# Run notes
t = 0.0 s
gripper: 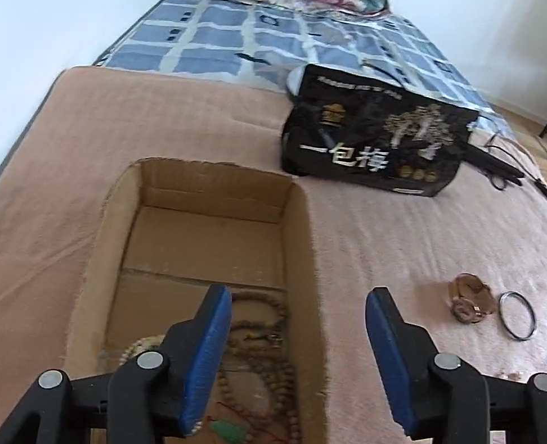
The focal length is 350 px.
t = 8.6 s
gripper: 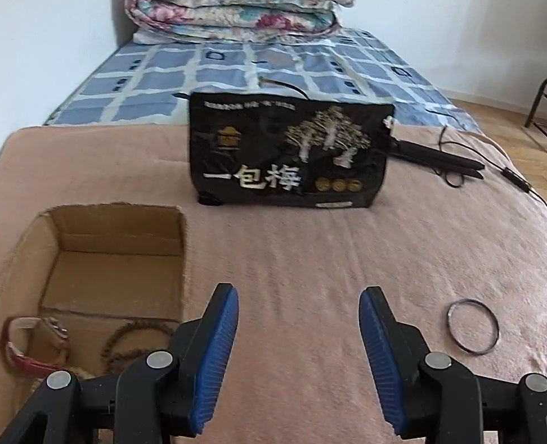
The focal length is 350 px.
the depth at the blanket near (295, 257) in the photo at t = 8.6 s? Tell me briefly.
Depth: 15.0 inches.

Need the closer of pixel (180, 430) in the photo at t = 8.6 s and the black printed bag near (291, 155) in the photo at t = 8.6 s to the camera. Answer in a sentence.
It looks like pixel (180, 430) in the photo at t = 8.6 s is nearer.

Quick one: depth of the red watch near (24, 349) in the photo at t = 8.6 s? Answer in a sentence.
It's about 9.8 inches away.

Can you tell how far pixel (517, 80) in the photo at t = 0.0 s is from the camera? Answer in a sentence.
The camera is 63.1 inches from pixel (517, 80) in the photo at t = 0.0 s.

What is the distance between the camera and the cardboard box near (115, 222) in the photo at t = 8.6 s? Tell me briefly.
13.1 inches.

